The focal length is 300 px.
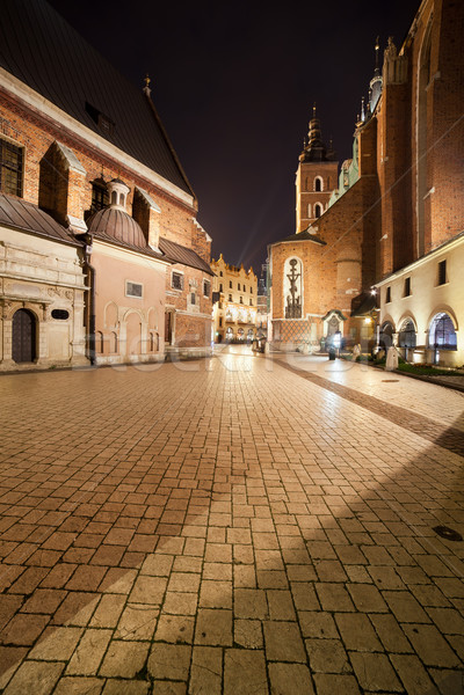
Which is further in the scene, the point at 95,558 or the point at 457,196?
the point at 457,196

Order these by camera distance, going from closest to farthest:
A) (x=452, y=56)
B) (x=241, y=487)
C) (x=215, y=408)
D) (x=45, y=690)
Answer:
(x=45, y=690) < (x=241, y=487) < (x=215, y=408) < (x=452, y=56)

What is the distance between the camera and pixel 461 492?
3271mm

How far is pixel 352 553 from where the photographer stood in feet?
7.68

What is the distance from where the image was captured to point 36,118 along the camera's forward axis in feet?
49.2

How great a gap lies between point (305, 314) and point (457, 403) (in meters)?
25.3

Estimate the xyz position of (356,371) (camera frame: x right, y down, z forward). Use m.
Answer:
(6.17, 1.18, 14.87)

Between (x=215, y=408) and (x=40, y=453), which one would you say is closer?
(x=40, y=453)

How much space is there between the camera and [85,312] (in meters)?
15.2

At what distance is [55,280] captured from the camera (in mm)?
13781

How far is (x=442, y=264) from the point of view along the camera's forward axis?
15.1m

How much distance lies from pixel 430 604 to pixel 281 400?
19.5ft

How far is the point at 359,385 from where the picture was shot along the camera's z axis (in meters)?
10.5

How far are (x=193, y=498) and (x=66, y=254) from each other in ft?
48.2

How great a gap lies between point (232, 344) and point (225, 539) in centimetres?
5043

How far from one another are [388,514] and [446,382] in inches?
381

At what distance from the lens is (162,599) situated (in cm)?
189

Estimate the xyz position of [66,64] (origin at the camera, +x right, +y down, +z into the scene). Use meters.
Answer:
(-10.35, -17.77, 18.83)

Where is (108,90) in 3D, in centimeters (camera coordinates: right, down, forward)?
(-896, -1865, 2181)

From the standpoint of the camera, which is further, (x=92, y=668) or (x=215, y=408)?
(x=215, y=408)

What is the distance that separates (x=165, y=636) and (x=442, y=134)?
1042 inches

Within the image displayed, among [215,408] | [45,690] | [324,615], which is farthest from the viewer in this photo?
[215,408]

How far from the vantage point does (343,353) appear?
26.3 meters
